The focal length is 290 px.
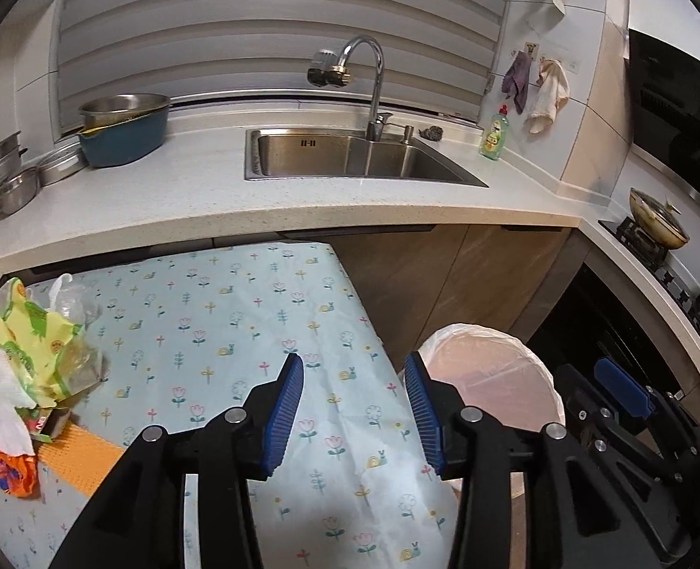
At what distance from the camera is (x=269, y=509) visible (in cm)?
18.6

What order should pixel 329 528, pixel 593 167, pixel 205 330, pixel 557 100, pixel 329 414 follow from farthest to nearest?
pixel 593 167
pixel 557 100
pixel 205 330
pixel 329 414
pixel 329 528

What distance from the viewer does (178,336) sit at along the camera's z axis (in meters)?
0.30

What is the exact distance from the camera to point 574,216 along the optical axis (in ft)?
2.27

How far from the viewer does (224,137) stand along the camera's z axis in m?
0.68

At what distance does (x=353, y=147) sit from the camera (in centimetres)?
86.5

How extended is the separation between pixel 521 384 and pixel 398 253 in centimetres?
34.2

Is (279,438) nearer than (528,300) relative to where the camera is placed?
Yes

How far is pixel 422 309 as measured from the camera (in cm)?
75.1

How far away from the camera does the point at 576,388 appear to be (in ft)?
0.40

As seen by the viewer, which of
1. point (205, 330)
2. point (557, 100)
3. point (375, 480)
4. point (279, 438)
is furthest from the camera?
point (557, 100)

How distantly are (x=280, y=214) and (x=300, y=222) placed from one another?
0.119 feet

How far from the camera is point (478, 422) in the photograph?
0.239ft

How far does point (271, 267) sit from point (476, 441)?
1.265ft

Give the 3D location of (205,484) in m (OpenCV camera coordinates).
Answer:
(-0.034, 0.048, 0.051)

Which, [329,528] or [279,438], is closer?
[279,438]

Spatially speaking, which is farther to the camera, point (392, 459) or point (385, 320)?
point (385, 320)

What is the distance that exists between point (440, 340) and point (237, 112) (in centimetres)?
85.4

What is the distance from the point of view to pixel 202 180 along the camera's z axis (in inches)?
18.36

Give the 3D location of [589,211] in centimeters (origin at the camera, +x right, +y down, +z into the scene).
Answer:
(88.3, -26.7, 79.0)

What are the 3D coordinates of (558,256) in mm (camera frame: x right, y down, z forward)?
(731, -97, 838)

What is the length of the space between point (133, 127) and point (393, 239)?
65.9 centimetres

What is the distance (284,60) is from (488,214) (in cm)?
77.1
